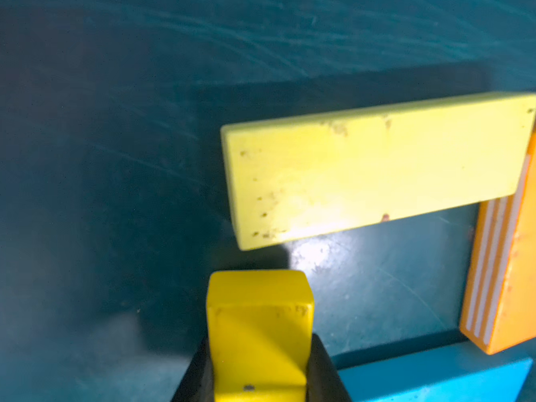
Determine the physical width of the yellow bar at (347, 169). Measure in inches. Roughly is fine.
1

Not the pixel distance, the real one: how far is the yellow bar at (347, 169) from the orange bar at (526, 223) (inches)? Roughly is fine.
3

